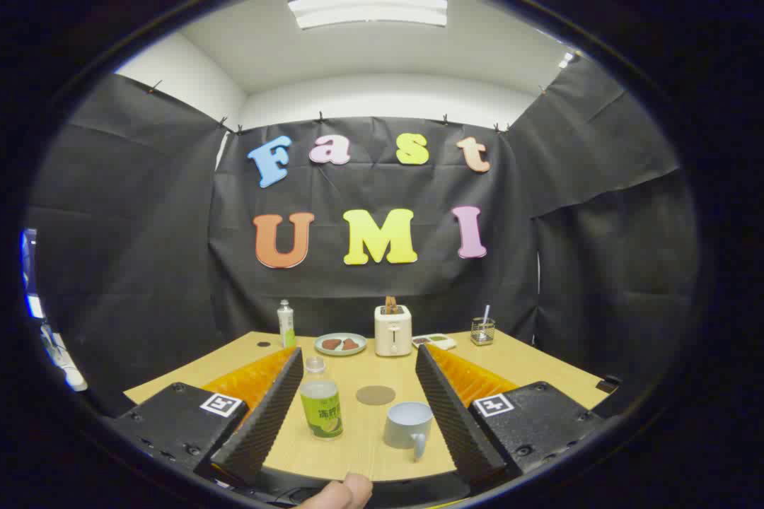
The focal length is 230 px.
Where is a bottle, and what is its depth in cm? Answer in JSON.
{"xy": [317, 387], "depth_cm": 27.0}
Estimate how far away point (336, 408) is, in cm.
27.6
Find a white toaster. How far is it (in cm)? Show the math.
Position in the image: (393, 324)
Edge pixels: (374, 331), (411, 329)
Size in the image = sqrt((411 - 374)**2 + (331 - 329)**2) = 37 px
True size ~ 11.9 cm
Depth = focal length * true size / size in the image = 230 * 11.9 / 37 = 74.0 cm
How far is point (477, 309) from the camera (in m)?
1.005
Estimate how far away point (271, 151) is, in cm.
110.6
